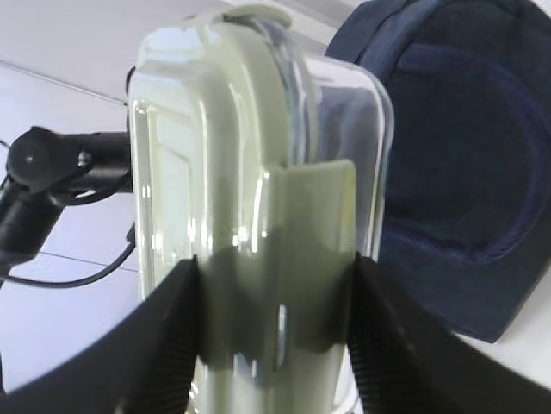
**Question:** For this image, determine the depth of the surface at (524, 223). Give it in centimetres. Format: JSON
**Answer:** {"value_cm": 22.9}

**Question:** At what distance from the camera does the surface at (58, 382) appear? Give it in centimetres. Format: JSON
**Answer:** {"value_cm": 6.3}

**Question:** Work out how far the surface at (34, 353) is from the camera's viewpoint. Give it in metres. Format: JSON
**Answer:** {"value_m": 1.127}

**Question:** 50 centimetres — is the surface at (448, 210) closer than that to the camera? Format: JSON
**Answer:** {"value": true}

